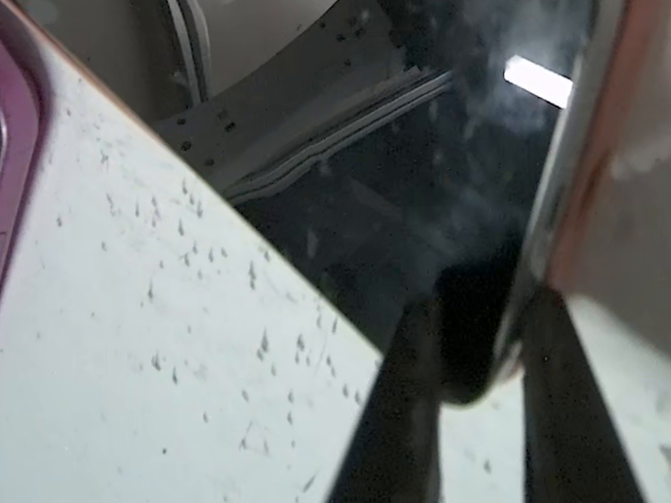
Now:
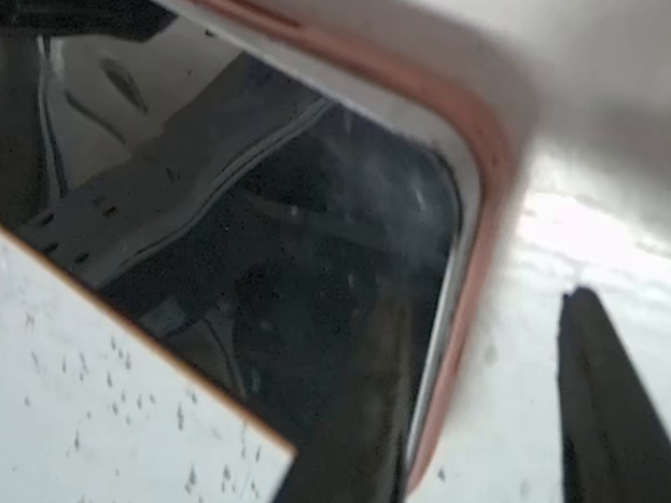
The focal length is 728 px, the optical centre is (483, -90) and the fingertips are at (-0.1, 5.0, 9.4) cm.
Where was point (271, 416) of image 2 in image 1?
[342, 303]
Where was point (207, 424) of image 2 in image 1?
[280, 286]
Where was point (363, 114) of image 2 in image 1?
out of view
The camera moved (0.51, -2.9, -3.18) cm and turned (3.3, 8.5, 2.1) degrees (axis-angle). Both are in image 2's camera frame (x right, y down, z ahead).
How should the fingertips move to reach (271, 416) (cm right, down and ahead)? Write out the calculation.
In image 1: (342, 303)
Lens distortion: small, but non-square pixels can throw off triangulation
Depth by eye ≈ 14.2 cm
Right of the camera ≈ -4.1 cm
Down from the camera ≈ 9.3 cm
Offset = (right, down, depth) - fingertips = (-4.1, 9.3, 14.2) - (-0.1, 5.0, 9.4) = (-4.0, 4.3, 4.8) cm
Is that point where the fingertips would close? no
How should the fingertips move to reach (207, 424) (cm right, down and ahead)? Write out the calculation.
In image 1: (280, 286)
Lens distortion: small, but non-square pixels can throw off triangulation
Depth by eye ≈ 16.0 cm
Right of the camera ≈ -6.1 cm
Down from the camera ≈ 10.6 cm
Offset = (right, down, depth) - fingertips = (-6.1, 10.6, 16.0) - (-0.1, 5.0, 9.4) = (-6.0, 5.6, 6.6) cm
Is that point where the fingertips would close? no
